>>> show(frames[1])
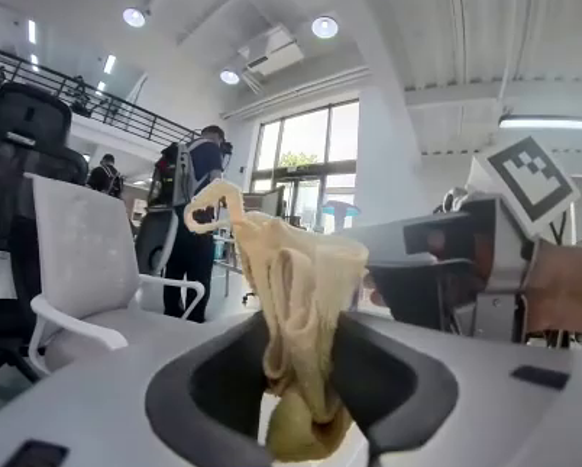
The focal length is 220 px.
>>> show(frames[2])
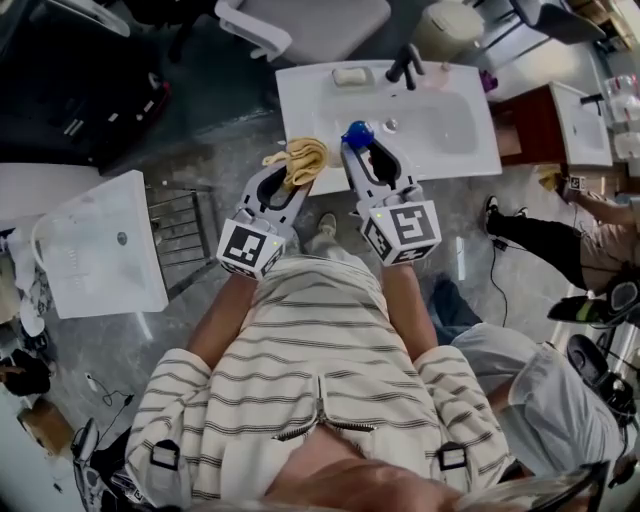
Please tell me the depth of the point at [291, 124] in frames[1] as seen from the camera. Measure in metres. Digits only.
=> 5.54
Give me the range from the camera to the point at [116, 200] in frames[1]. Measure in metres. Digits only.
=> 0.74
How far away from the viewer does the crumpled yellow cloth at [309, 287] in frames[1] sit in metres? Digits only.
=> 0.09
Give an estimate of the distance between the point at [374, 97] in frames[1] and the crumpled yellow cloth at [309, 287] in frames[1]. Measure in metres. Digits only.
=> 5.22
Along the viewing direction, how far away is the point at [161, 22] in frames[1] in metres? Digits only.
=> 3.46
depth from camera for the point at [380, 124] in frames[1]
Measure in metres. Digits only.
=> 3.98
